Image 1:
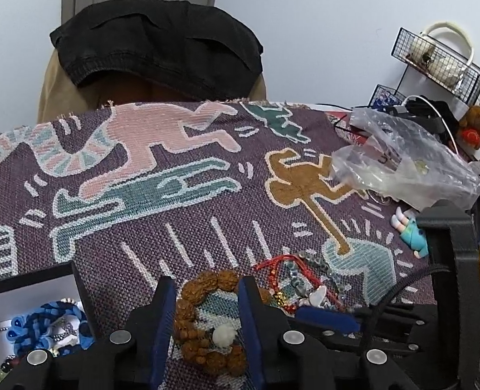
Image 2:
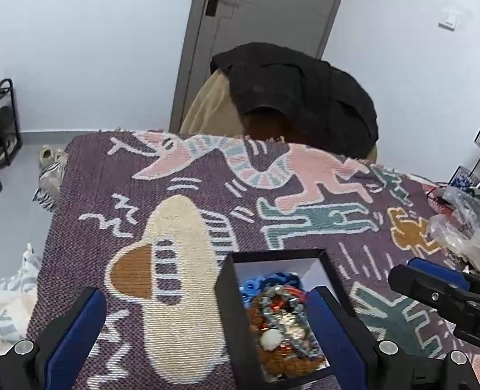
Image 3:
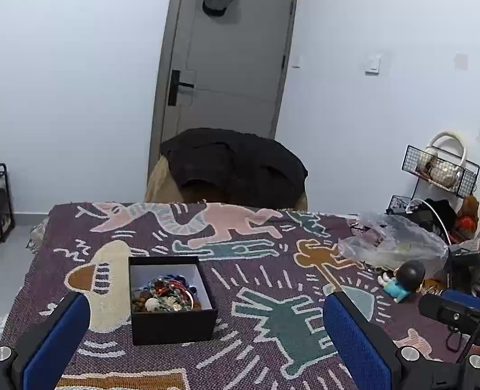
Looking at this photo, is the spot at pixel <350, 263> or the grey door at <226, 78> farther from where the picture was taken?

The grey door at <226, 78>

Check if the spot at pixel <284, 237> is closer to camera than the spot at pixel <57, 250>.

No

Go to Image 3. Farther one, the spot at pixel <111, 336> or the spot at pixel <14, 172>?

The spot at pixel <14, 172>

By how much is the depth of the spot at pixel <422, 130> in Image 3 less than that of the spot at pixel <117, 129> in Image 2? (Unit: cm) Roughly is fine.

69 cm

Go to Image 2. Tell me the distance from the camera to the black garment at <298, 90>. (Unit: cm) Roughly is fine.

66 cm

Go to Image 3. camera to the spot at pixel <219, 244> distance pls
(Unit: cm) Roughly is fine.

57 cm

